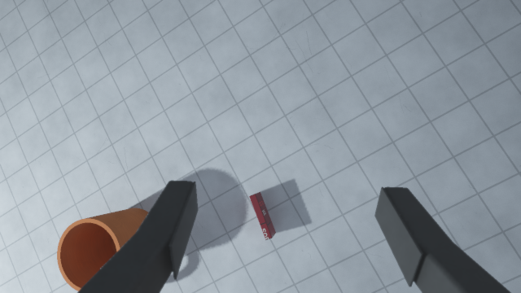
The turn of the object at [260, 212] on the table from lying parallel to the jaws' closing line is 67°.
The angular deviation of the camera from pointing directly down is 12°.
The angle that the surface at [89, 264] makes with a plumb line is 0°.
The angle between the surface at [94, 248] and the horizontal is 89°.
